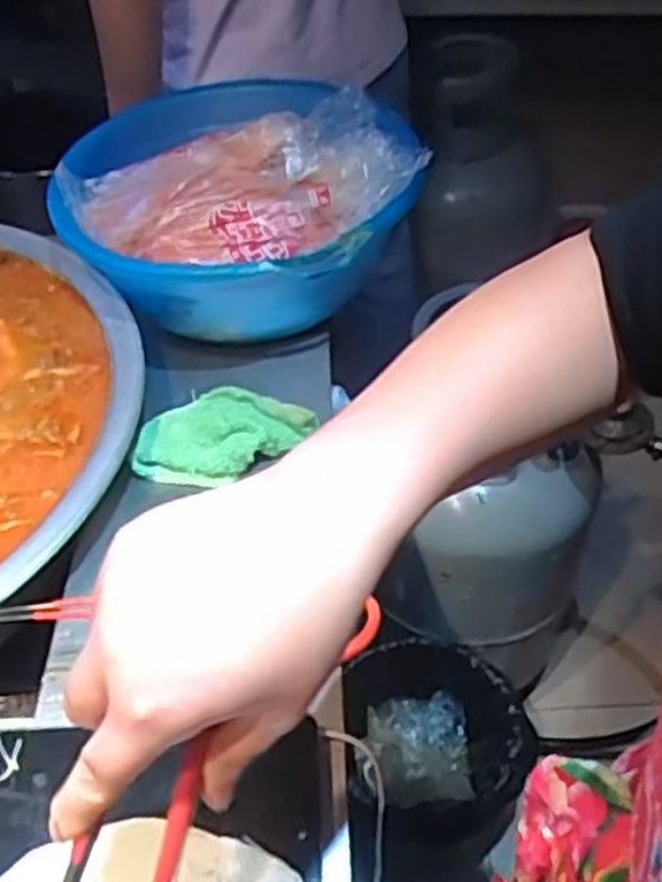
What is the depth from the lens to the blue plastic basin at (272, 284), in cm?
85.9
